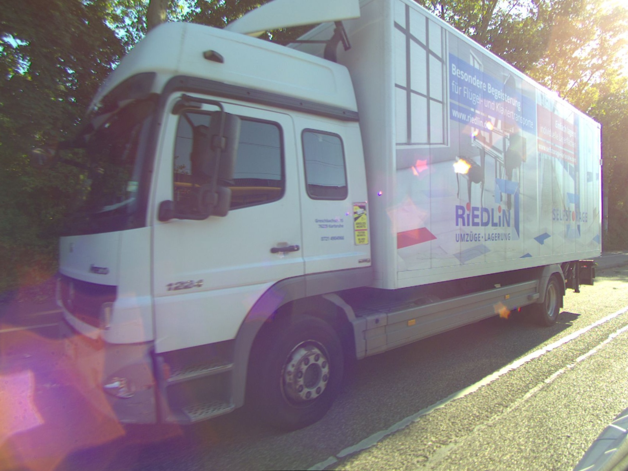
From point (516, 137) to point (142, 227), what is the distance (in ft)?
16.3

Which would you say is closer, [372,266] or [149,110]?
[149,110]

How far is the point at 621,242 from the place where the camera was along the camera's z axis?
35.7 meters

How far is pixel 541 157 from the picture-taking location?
6031 millimetres

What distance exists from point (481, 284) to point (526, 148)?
86.3 inches

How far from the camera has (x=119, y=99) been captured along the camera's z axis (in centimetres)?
268

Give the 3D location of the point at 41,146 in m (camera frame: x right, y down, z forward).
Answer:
(-2.46, -0.77, 3.47)

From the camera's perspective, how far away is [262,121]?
2.84m

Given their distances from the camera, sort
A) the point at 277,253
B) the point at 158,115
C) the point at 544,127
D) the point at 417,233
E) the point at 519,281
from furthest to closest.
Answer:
1. the point at 544,127
2. the point at 519,281
3. the point at 417,233
4. the point at 277,253
5. the point at 158,115

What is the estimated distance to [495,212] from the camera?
4.93 m

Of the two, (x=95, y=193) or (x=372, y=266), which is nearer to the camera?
(x=372, y=266)

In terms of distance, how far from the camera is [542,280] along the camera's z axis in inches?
245

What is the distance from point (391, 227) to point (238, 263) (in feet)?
5.16

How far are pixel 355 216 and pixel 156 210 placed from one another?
1.75 meters

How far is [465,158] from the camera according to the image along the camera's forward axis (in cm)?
448

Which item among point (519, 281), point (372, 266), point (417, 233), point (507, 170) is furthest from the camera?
point (519, 281)

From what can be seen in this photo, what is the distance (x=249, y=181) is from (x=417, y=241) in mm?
1866

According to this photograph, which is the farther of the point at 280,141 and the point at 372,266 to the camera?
the point at 372,266

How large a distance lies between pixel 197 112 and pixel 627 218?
1983 inches

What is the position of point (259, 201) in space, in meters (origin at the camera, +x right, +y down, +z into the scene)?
(-0.39, -0.24, 2.80)

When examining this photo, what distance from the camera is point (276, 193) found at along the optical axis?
311cm

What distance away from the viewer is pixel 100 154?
3.93 meters

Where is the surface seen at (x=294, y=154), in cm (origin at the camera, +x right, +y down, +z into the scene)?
(-15, -62, 309)
